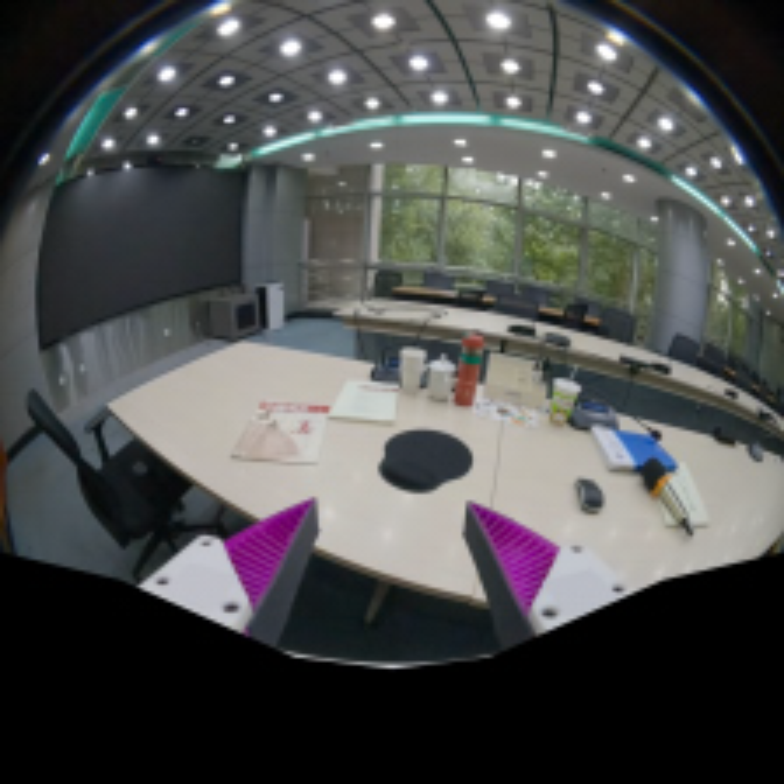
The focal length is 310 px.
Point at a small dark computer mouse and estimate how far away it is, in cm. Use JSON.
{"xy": [589, 495], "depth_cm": 52.8}
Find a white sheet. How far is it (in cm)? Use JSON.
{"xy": [365, 404], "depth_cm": 91.1}
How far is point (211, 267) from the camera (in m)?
3.857
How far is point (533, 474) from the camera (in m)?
0.650
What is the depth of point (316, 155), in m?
3.730
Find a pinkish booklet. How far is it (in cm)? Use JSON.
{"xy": [281, 435], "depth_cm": 74.0}
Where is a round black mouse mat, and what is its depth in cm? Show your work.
Pixel: (425, 460)
Edge pixels: (379, 462), (470, 462)
Size in pixels = 470 - 379 = 91 px
Actual size ≈ 21.1 cm
Depth = focal length · actual size / size in pixels = 310 · 21.1 / 91 = 71.9 cm
